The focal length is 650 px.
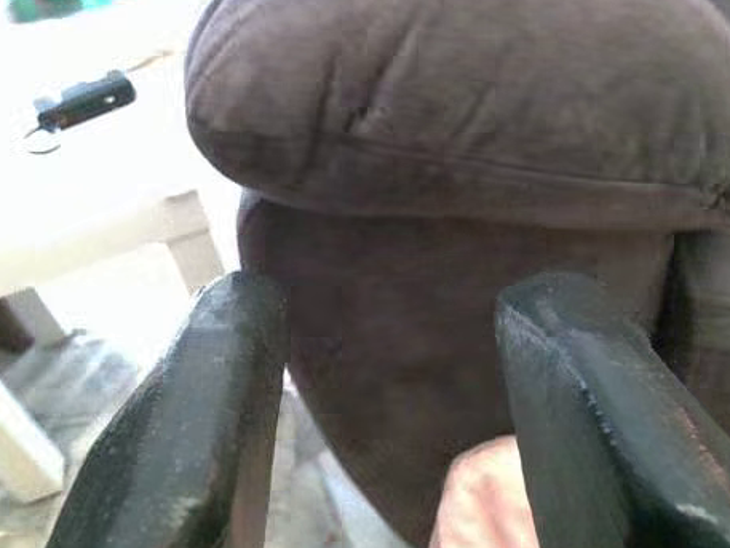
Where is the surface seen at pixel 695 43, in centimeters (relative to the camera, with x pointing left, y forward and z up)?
(-12.5, 24.4, 8.7)

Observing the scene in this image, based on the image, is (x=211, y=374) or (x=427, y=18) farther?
(x=427, y=18)

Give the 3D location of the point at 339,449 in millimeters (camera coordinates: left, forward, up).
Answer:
(17, 420, -114)

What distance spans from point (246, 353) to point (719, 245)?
0.311 metres

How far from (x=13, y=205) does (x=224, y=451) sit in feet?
2.083

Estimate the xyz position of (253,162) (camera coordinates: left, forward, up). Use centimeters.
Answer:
(4.1, 23.5, 4.1)

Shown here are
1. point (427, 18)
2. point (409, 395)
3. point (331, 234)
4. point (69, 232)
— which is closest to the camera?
point (427, 18)

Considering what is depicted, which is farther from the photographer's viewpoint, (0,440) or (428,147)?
(0,440)

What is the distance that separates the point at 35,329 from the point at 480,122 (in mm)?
911

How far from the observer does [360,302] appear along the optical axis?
12.55 inches

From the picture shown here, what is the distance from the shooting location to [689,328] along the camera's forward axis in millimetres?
328

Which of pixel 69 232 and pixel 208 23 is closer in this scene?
pixel 208 23

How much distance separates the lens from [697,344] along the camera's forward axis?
33.0 cm

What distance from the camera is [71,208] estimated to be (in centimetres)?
57.6

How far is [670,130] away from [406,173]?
0.321 feet

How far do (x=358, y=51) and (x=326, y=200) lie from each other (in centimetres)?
5.6

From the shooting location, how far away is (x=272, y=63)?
0.221 m

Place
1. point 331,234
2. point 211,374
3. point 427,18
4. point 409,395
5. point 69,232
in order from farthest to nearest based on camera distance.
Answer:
point 69,232, point 409,395, point 331,234, point 427,18, point 211,374

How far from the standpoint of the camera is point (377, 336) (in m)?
0.339

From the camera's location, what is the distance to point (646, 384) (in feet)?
0.219

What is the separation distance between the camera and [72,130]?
2.343 feet

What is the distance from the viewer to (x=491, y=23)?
0.729ft

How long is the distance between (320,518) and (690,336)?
0.500 meters
